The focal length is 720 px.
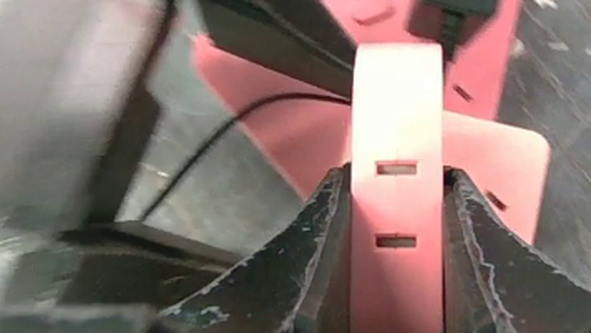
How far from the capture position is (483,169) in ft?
0.691

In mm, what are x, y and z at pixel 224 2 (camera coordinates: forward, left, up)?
(188, 18, 43)

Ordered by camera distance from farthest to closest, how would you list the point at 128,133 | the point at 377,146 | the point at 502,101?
1. the point at 502,101
2. the point at 128,133
3. the point at 377,146

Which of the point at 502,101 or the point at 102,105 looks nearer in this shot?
the point at 102,105

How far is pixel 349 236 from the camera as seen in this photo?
117 mm

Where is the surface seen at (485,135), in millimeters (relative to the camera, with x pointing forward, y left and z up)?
(216, -59, 10)

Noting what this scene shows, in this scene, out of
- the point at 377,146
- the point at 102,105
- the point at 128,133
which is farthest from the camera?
the point at 128,133

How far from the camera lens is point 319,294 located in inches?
3.34

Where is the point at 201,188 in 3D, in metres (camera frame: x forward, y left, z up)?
(0.317, 0.039, -0.009)

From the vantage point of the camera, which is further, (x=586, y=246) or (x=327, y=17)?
(x=586, y=246)

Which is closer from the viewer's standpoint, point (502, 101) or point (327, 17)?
point (327, 17)

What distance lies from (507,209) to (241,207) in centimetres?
13.6

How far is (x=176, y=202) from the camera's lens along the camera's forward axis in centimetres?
31.9

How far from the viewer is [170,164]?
32.2cm

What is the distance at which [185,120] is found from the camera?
12.70 inches

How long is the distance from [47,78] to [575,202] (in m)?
0.236

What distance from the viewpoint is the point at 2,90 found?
9.0cm

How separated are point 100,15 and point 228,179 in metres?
0.218

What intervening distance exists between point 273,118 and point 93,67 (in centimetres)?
15.8

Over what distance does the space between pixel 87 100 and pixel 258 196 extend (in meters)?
0.212

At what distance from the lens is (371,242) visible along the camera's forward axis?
4.99 inches

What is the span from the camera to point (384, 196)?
0.126m
